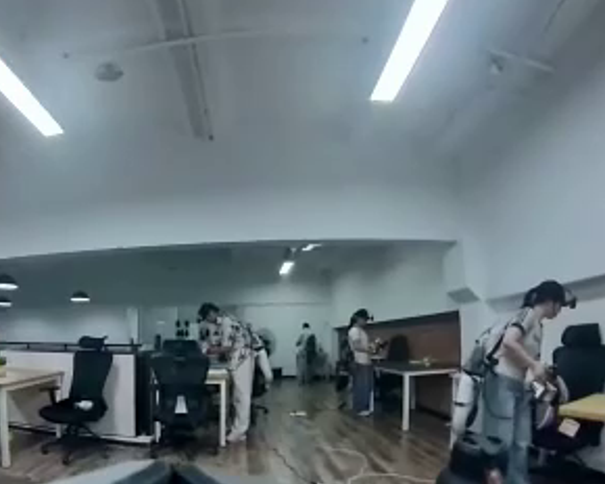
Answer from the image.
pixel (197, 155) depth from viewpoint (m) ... 3.347
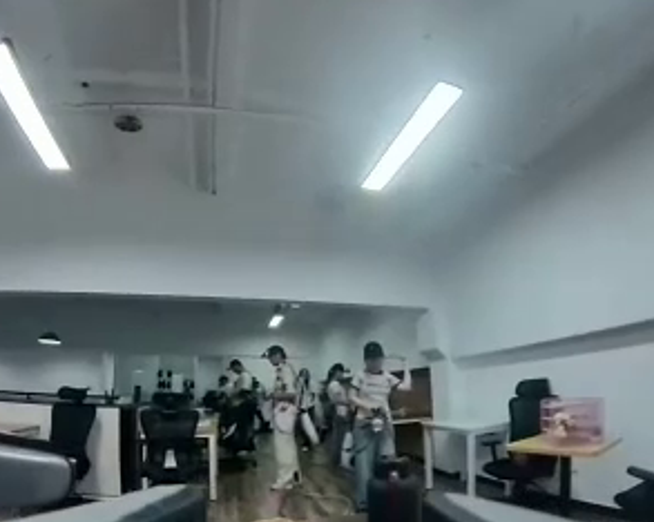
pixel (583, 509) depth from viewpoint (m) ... 1.841
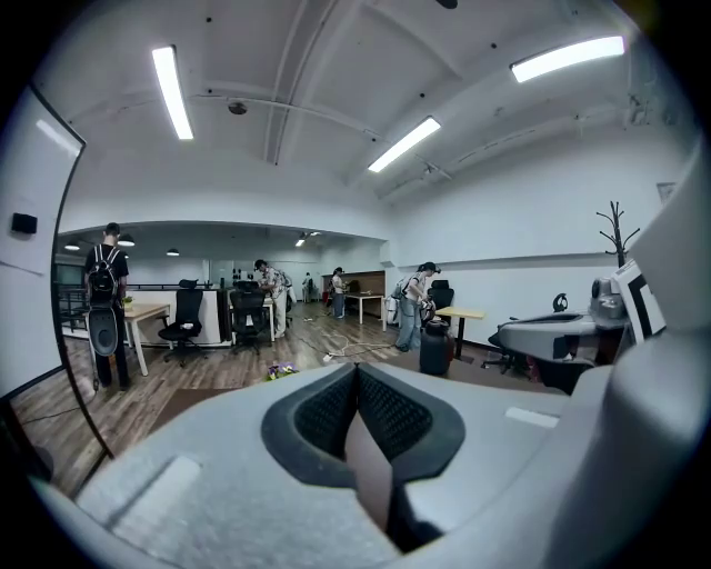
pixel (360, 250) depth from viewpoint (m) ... 5.287
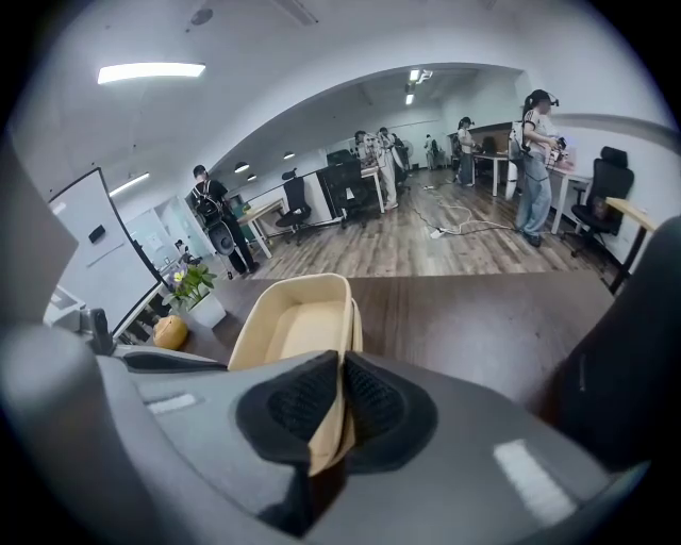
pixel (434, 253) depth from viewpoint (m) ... 1.411
